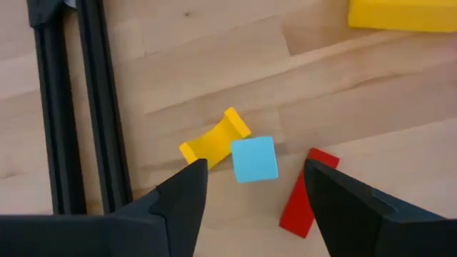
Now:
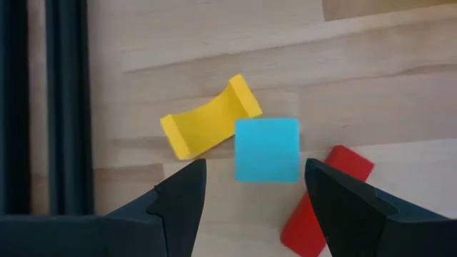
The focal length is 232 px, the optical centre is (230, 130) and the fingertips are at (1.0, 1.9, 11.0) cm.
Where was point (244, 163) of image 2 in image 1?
[241, 170]
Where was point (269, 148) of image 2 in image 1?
[254, 158]
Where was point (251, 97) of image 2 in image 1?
[242, 122]
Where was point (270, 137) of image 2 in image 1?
[254, 150]
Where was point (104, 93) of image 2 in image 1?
[133, 131]
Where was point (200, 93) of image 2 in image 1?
[204, 123]
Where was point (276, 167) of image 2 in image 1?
[261, 170]
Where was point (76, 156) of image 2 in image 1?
[119, 182]
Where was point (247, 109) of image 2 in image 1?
[240, 131]
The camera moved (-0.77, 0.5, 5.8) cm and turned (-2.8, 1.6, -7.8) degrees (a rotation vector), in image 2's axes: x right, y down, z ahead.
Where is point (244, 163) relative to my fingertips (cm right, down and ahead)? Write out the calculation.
Same point in image 1: (241, 170)
Lens distortion: small, but there's too little parallax to triangulate reliably
Estimated depth ≈ 11.8 cm
Right of the camera = (x − centre x) × depth / focal length = (244 − 230) × 11.8 / 232 = 0.7 cm
Down from the camera = (y − centre y) × depth / focal length = (163 − 130) × 11.8 / 232 = 1.7 cm
From the fingertips = (right, down, depth) − fingertips = (0.7, 1.7, 11.8) − (1.0, 1.9, 11.0) = (-0.3, -0.2, 0.8) cm
If I closed now, would that point be between the fingertips? maybe
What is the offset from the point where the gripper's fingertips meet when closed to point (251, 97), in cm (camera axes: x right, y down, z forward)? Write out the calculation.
Same point in image 1: (242, 122)
Lens distortion: small
Corrected for the turn = (242, 122) rotated by (2.8, -1.6, 7.8) degrees = (237, 112)
Parallax in y = 112 − 97 = 15 px
Pixels from centre = 112 − 130 = -18 px
Depth = (focal length × move down − pixels from centre × move ahead) / parallax = (232 × 0.5 − (-18) × 5.8) / 15 = (116 − (-104.4)) / 15 = 220.4 / 15 = 14.7 cm
Right of the camera = (x − centre x) × depth / focal length = (251 − 230) × 14.7 / 232 = 1.3 cm
Down from the camera = (y − centre y) × depth / focal length = (97 − 130) × 14.7 / 232 = -2.1 cm
From the fingertips = (right, down, depth) − fingertips = (1.3, -2.1, 14.7) − (1.0, 1.9, 11.0) = (0.3, -4.0, 3.7) cm
If I closed now, would that point be between the fingertips? no
